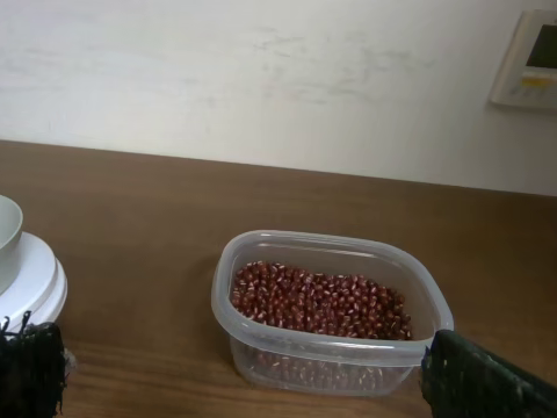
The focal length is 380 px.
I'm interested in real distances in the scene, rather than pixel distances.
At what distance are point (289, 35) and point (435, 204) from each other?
0.328 m

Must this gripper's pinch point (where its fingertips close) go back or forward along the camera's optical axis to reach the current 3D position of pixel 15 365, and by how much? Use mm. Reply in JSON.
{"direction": "back", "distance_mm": 24}

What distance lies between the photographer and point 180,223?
44.5 cm

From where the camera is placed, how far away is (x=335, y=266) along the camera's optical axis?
0.327 metres

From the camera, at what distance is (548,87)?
0.567 m

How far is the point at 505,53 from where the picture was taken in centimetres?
55.4

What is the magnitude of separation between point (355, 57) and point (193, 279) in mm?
395

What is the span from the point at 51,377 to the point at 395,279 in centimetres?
27.8

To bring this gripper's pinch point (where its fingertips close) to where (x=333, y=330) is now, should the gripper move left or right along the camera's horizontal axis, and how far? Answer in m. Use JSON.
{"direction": "right", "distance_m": 0.047}

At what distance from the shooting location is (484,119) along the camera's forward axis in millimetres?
600

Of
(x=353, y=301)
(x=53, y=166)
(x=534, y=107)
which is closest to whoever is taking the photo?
(x=353, y=301)

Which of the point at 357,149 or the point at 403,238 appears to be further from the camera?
the point at 357,149

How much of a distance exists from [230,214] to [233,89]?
0.683 feet

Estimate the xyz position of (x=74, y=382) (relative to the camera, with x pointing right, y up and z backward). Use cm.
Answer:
(-14.4, -12.2, -25.4)

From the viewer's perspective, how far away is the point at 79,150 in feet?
1.942

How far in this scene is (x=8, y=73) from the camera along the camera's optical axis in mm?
544

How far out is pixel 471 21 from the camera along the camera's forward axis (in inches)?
20.99

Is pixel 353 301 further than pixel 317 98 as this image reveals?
No

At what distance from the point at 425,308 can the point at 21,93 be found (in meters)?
0.633

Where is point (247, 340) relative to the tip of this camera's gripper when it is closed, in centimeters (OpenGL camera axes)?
(-1.1, -4.5, -13.2)

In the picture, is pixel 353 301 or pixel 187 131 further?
pixel 187 131

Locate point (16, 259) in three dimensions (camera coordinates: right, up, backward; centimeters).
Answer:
(-19.8, -3.8, -26.9)

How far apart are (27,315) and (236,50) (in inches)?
17.18

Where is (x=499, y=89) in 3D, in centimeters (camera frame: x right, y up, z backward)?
(32.1, 17.4, -57.0)

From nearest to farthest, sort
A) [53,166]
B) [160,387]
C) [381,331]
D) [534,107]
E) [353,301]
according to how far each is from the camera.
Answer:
[160,387]
[381,331]
[353,301]
[53,166]
[534,107]

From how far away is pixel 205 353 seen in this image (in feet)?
0.960

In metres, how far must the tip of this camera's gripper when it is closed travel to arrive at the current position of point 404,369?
0.200
